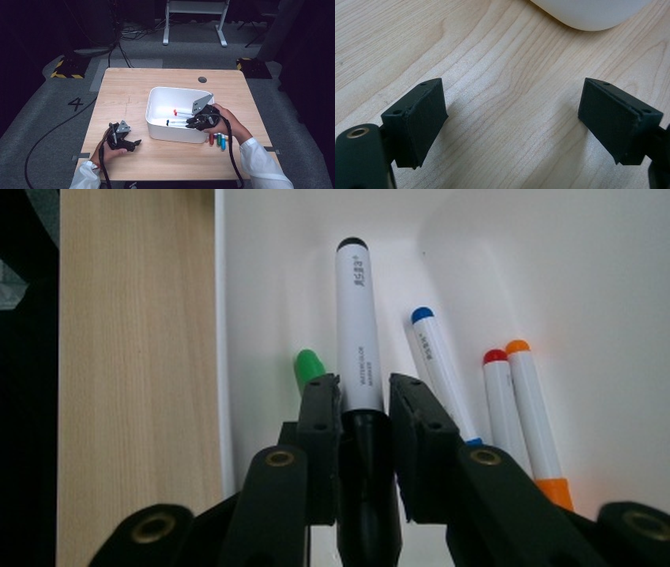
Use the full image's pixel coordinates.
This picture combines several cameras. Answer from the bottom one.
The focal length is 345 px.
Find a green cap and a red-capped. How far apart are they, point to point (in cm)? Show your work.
Green cap: pixel (307, 366), depth ~ 20.7 cm
Red-capped: pixel (500, 399), depth ~ 20.9 cm
Offset in the image plane ~ 11.9 cm
Depth offset = 20.9 - 20.7 = 0.2 cm
Total distance = sqrt(offset in the image plane**2 + depth offset**2) = sqrt(11.9**2 + 0.2**2) = 11.9 cm
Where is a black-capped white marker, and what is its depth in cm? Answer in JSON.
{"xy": [359, 339], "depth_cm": 11.8}
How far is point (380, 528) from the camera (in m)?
0.080
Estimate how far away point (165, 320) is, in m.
0.233
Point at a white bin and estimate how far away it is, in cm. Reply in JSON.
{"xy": [571, 260], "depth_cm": 19.8}
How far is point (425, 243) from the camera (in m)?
0.248
